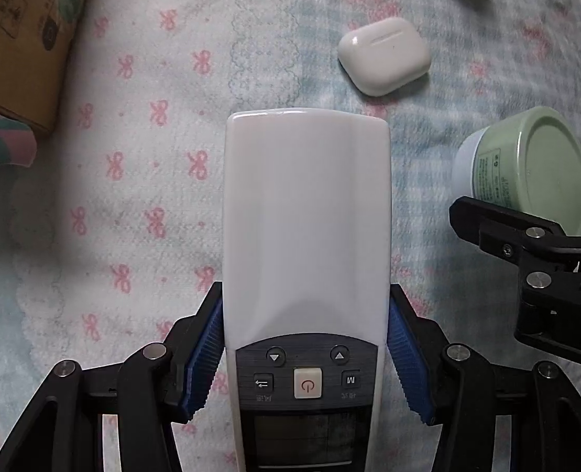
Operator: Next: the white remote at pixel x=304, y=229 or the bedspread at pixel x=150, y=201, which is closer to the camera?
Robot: the white remote
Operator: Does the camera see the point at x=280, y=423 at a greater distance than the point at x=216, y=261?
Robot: no
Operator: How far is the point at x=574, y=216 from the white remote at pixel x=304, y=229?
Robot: 14 centimetres
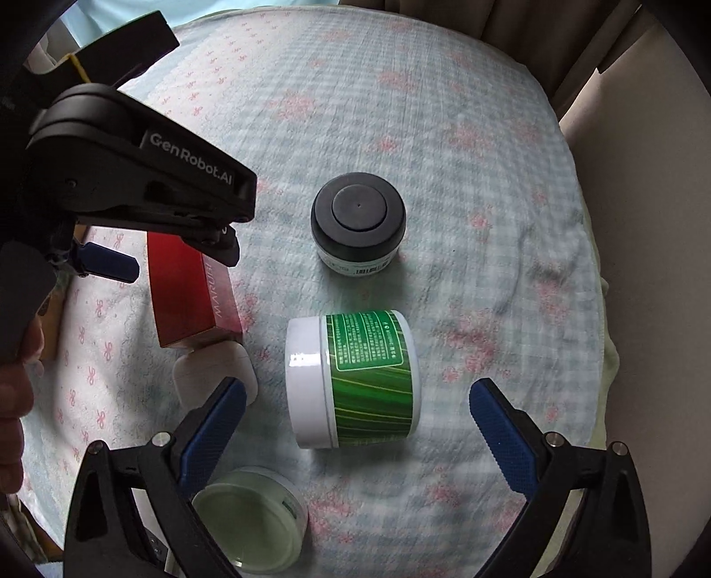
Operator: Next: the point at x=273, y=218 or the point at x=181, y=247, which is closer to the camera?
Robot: the point at x=181, y=247
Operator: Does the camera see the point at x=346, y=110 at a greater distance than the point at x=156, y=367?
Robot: yes
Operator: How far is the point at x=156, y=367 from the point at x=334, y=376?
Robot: 16 centimetres
